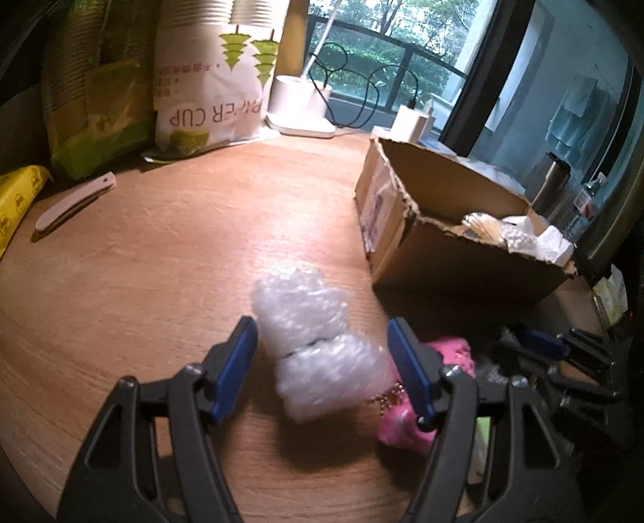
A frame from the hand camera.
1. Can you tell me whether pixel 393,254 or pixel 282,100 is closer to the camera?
pixel 393,254
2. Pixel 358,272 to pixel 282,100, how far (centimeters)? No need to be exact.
29
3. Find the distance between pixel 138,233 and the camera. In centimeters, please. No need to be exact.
15
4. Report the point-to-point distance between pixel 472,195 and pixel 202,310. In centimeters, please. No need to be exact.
29
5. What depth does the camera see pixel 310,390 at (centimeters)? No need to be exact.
9
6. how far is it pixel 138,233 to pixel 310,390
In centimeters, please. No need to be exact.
16
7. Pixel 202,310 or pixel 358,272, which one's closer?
pixel 202,310
